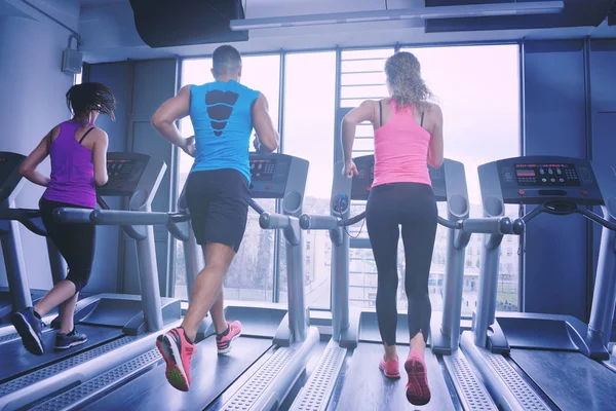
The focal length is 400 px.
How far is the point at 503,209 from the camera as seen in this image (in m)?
2.60

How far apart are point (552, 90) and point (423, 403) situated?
350 cm

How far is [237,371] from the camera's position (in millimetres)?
2287

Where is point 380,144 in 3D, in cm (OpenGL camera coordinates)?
(37, 31, -202)

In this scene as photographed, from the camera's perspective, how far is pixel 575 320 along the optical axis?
9.77 ft

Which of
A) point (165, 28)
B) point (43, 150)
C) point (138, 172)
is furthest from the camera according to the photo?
point (165, 28)

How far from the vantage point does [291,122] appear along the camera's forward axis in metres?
4.26

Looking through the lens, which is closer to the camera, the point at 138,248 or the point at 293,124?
the point at 138,248

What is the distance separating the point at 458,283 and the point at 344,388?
1155 mm

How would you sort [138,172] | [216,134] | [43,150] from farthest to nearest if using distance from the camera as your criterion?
[138,172], [43,150], [216,134]

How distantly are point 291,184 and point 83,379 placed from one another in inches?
65.4

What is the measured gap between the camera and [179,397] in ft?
6.36

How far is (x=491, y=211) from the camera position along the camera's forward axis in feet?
8.63

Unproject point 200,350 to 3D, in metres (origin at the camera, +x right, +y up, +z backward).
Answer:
(-0.72, -0.97, -2.66)

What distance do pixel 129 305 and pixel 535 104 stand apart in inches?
167

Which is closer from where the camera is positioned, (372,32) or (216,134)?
(216,134)

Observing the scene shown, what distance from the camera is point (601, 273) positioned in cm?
265

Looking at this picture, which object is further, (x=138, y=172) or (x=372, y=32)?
(x=372, y=32)

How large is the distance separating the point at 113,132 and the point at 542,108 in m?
4.63

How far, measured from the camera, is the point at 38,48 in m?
4.18

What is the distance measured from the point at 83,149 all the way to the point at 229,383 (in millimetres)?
1602

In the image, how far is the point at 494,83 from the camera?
4.05 meters

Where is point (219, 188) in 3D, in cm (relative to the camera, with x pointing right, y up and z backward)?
(-42, 8, -190)
